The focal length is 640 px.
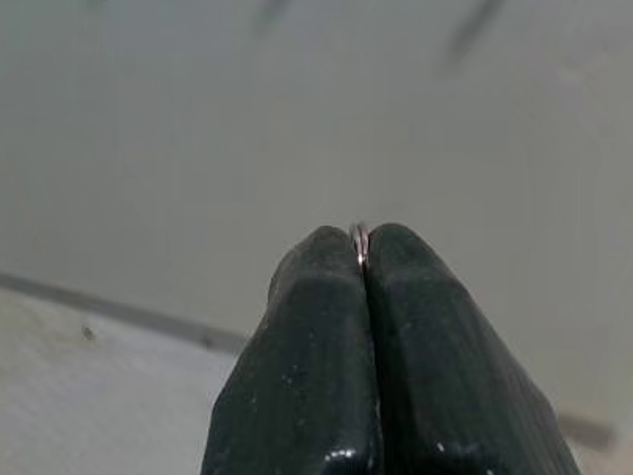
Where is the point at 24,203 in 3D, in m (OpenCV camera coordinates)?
(-0.114, -0.013, 0.248)

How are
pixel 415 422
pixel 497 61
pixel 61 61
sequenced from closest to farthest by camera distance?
pixel 415 422 < pixel 497 61 < pixel 61 61

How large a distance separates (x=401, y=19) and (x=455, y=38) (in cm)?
1.7

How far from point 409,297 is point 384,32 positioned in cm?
14.1

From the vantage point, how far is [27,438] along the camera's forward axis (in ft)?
0.92

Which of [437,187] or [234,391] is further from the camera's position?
[437,187]

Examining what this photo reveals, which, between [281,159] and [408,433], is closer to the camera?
[408,433]

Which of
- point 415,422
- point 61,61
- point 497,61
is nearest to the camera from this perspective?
point 415,422

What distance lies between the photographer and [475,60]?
7.48 inches

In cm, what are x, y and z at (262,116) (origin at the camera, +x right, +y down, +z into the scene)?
(-1.8, -4.0, 21.1)

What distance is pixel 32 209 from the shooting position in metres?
0.25

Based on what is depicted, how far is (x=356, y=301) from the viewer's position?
2.92 inches

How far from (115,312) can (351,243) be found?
180 mm

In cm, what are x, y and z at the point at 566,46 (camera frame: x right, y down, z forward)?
(7.2, -5.5, 18.3)

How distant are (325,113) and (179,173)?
57mm

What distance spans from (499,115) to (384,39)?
4.2 centimetres

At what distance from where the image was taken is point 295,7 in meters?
0.20

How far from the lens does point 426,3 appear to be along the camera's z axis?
19.0 centimetres

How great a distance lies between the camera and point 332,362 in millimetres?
65

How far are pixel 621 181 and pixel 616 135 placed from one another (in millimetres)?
14

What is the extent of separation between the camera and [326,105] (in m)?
0.20

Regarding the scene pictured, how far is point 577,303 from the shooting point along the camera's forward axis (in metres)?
0.20

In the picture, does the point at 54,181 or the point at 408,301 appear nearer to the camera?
the point at 408,301
